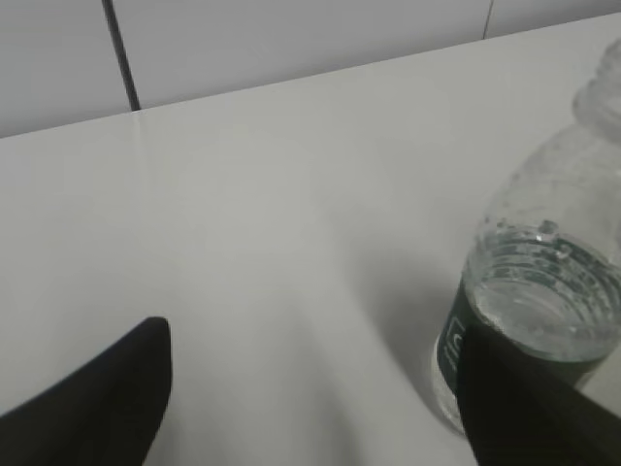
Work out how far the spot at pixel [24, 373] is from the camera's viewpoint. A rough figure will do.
24 cm.

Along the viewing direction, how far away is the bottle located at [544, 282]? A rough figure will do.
15 cm.

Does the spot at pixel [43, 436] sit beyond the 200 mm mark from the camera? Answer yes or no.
No.

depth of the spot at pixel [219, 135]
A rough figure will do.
41 cm.

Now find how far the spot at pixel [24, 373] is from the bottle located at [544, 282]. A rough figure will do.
24 cm.

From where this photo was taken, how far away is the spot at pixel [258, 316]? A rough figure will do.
27 cm.

